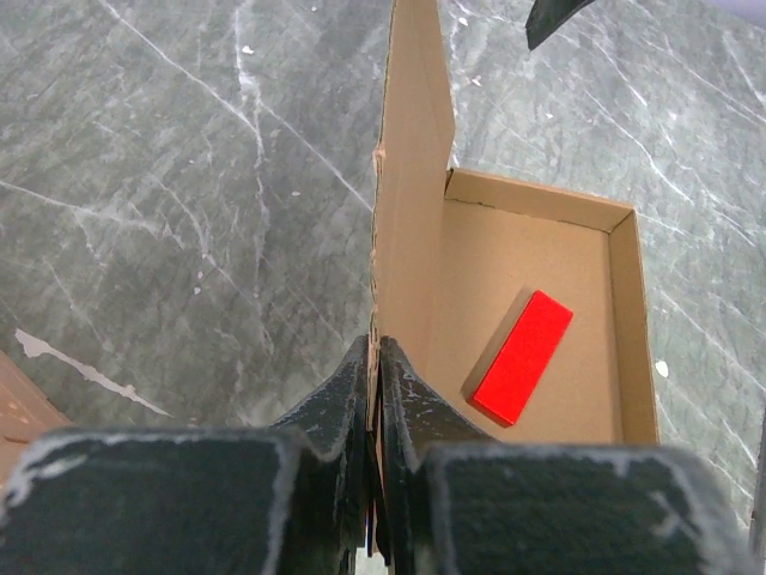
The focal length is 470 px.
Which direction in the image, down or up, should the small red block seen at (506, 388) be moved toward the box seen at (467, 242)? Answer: up
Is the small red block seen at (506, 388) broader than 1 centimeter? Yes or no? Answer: yes
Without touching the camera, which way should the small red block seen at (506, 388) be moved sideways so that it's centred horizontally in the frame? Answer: left
